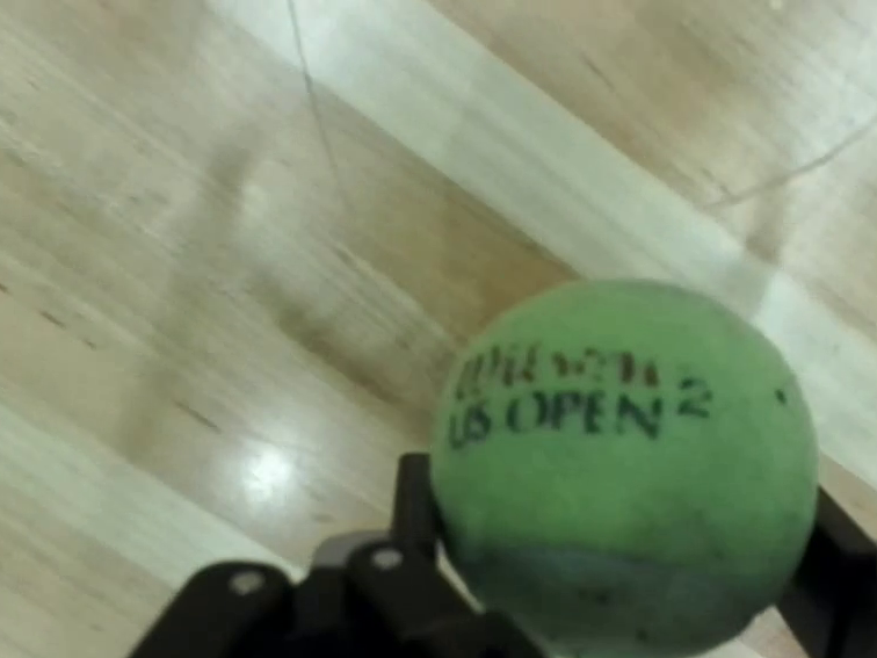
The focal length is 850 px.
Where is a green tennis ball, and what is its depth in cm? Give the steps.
Pixel: (627, 460)
Opposite edges: (432, 473), (817, 473)
Apparent size = 817 − 432 = 385 px
Physical size ≈ 5.9 cm
Depth = focal length × physical size ÷ apparent size = 850 × 5.9 ÷ 385 = 13.0 cm
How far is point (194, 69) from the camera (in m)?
0.189
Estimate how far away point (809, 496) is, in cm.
12.9
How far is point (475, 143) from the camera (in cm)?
19.1
